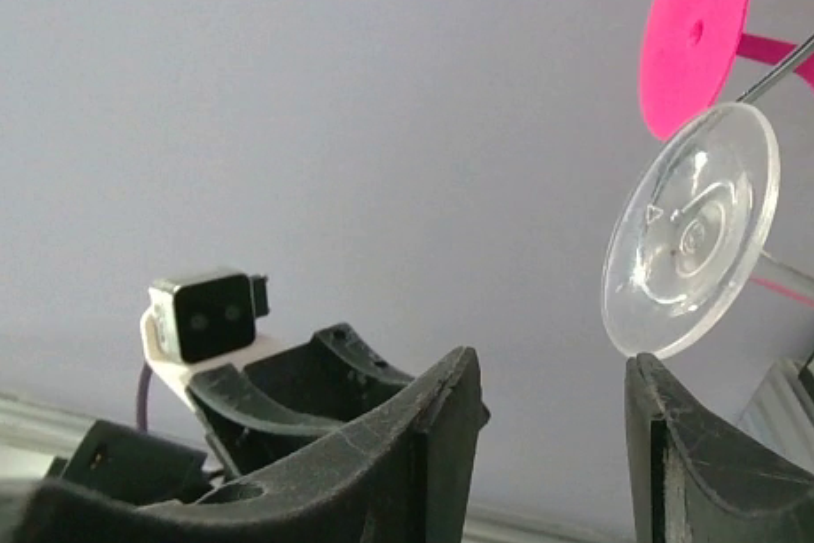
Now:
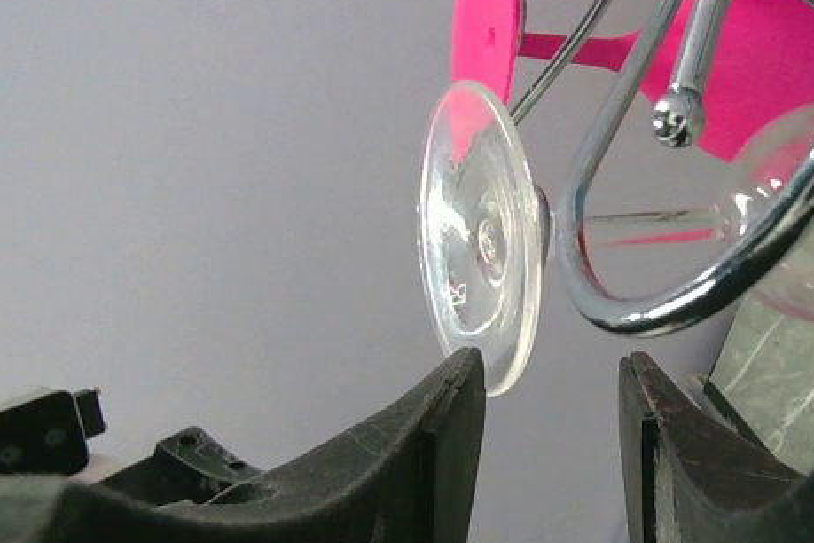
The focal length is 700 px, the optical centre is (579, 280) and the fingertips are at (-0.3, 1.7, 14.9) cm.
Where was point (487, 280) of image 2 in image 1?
[675, 270]
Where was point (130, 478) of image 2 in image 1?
[288, 360]
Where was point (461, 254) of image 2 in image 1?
[660, 243]
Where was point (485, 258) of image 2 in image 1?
[681, 252]
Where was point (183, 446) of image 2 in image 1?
[336, 339]
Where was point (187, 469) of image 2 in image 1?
[338, 360]
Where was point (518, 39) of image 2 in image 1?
[738, 41]
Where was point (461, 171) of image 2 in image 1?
[689, 175]
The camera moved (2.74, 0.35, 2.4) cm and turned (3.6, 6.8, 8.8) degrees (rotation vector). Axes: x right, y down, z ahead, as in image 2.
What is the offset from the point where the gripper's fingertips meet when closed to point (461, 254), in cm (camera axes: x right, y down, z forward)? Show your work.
In image 1: (660, 243)
Lens distortion: small
Corrected for the turn = (660, 243) rotated by (-3.6, -6.8, -8.8) degrees = (574, 281)
Disparity in x = 574 − 461 = 113 px
Pixels from centre = 574 − 579 = -5 px
Depth = (focal length × move right − pixels from centre × move ahead) / disparity = (700 × 2.74 − (-5) × 2.4) / 113 = (1918 − (-12)) / 113 = 1930 / 113 = 17.1 cm
Right of the camera = (x − centre x) × depth / focal length = (461 − 579) × 17.1 / 700 = -2.9 cm
Down from the camera = (y − centre y) × depth / focal length = (254 − 280) × 17.1 / 700 = -0.6 cm
Offset = (right, down, depth) − fingertips = (-2.9, -0.6, 17.1) − (-0.3, 1.7, 14.9) = (-2.6, -2.3, 2.2) cm
Would closing now pinch that exact spot? no
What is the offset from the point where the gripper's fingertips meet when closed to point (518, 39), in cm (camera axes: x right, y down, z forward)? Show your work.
In image 1: (738, 41)
Lens distortion: small
Corrected for the turn = (738, 41) rotated by (-3.6, -6.8, -8.8) degrees = (617, 78)
Disparity in x = 617 − 518 = 99 px
Pixels from centre = 617 − 579 = 38 px
Depth = (focal length × move right − pixels from centre × move ahead) / disparity = (700 × 2.74 − 38 × 2.4) / 99 = (1918 − 91.2) / 99 = 1826.8 / 99 = 18.5 cm
Right of the camera = (x − centre x) × depth / focal length = (518 − 579) × 18.5 / 700 = -1.6 cm
Down from the camera = (y − centre y) × depth / focal length = (39 − 280) × 18.5 / 700 = -6.4 cm
Offset = (right, down, depth) − fingertips = (-1.6, -6.4, 18.5) − (-0.3, 1.7, 14.9) = (-1.3, -8.1, 3.6) cm
Would closing now pinch that exact spot? no
